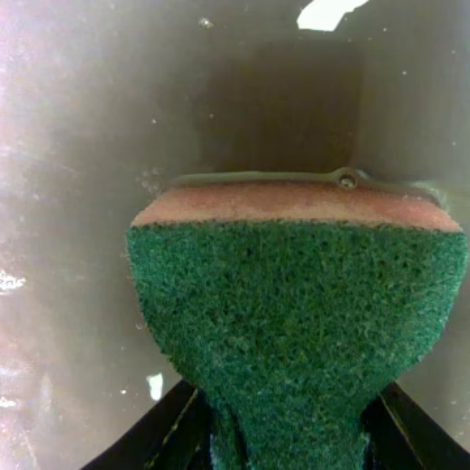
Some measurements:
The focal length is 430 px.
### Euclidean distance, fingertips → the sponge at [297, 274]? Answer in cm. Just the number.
3.9

